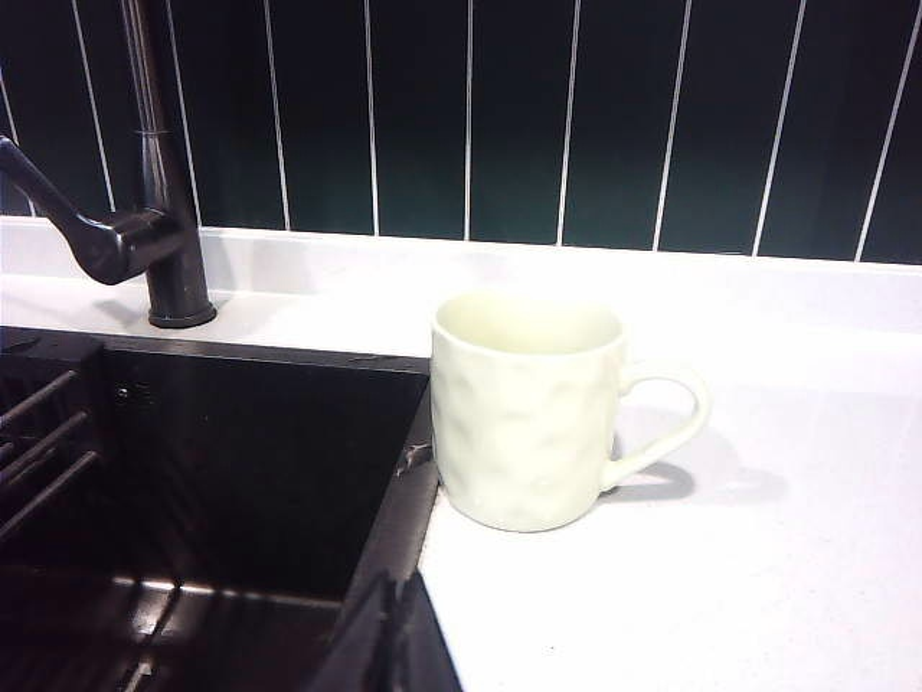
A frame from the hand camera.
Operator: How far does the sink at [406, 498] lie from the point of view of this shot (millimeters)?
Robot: 316 millimeters
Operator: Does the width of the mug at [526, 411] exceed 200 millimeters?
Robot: no
